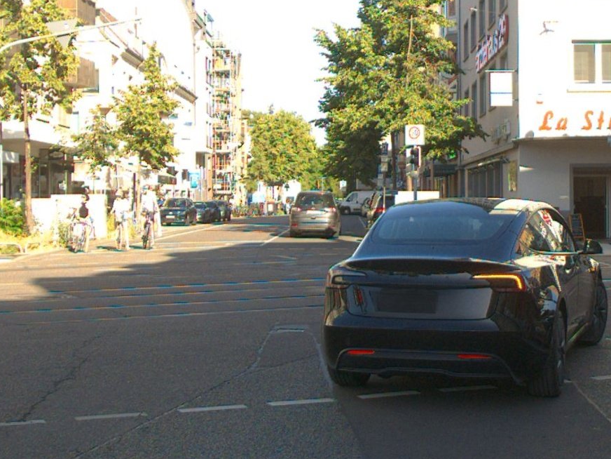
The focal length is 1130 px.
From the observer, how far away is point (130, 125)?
2269 inches

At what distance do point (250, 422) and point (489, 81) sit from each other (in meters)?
38.6

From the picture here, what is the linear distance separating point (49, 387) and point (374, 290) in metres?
2.68

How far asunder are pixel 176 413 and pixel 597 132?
3050 cm

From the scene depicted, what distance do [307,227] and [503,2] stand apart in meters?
10.6

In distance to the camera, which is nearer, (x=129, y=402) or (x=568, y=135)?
(x=129, y=402)

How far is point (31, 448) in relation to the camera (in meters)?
6.97

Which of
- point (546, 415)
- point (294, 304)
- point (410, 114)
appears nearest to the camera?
point (546, 415)

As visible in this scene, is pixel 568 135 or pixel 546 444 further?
pixel 568 135

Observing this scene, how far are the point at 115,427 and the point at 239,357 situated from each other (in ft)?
9.64

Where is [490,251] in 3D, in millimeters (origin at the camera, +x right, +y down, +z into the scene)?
(1292, 151, 7871)

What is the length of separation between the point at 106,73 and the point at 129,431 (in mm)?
62920

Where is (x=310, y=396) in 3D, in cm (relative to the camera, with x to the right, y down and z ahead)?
(4, 119, 850)

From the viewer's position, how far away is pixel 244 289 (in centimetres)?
1770

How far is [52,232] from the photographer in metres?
36.6

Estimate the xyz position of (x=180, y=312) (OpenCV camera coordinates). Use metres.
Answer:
(-1.56, 0.99, 14.37)

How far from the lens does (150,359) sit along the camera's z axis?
10.2m

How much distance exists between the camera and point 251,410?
26.3 ft

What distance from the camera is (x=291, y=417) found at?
7.76 m

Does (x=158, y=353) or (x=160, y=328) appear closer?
(x=158, y=353)

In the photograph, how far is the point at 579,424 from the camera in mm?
7373

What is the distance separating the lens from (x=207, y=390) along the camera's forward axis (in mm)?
8720

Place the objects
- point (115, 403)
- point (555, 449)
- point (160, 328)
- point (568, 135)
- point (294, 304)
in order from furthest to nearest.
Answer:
point (568, 135) → point (294, 304) → point (160, 328) → point (115, 403) → point (555, 449)
